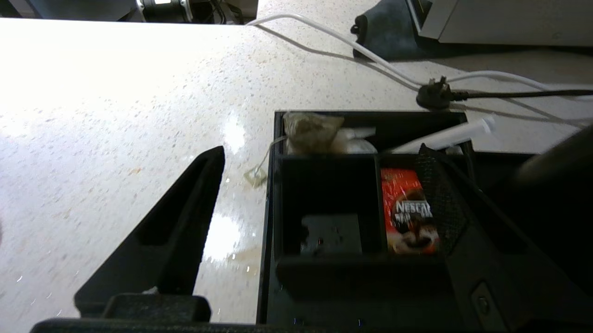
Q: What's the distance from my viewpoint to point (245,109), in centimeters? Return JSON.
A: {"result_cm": 36.0}
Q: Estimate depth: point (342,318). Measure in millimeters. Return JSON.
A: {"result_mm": 255}
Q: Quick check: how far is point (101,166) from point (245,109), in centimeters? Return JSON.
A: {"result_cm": 16.9}
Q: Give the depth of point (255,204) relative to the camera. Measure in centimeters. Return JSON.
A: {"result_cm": 30.4}
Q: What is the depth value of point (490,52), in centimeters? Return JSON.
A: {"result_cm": 42.1}
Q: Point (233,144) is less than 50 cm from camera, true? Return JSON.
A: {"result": true}
